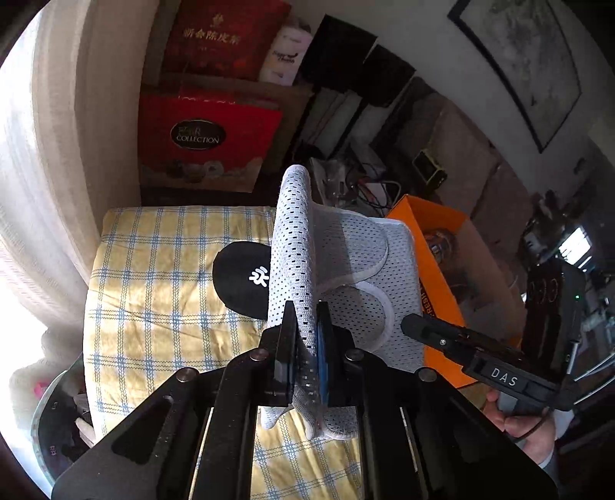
Which one's nearer, the black cap @ (238, 281) or the spot at (230, 414)? Format: JSON
=> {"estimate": "spot at (230, 414)"}
Verify: the spot at (161, 163) has smaller depth from the camera than the checked cloth @ (154, 277). Format: JSON
=> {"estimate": false}
I'd like the distance from the camera to the spot at (208, 212). Answer in cm. No need to be exact. Format: JSON
=> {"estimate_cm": 28}
